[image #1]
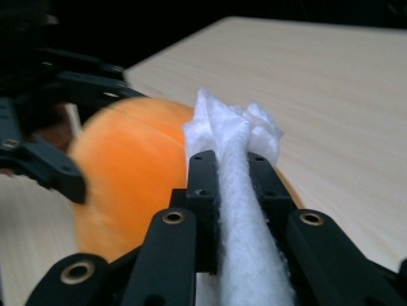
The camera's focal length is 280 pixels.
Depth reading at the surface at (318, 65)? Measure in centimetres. 40.9
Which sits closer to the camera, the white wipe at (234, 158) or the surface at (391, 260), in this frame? white wipe at (234, 158)
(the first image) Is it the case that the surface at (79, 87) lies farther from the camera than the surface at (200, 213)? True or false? True
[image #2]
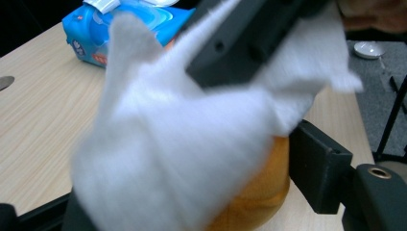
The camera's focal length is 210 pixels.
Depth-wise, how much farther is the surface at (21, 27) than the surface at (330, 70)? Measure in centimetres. 127.3
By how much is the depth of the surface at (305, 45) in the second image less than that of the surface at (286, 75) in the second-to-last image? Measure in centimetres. 34.4
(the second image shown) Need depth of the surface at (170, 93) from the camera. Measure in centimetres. 6.5
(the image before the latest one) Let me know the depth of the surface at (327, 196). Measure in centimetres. 23.9
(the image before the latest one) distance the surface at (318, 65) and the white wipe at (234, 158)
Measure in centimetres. 37.3
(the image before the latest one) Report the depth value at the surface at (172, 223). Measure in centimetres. 6.5
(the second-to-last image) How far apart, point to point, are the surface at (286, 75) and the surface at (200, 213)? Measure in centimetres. 38.0
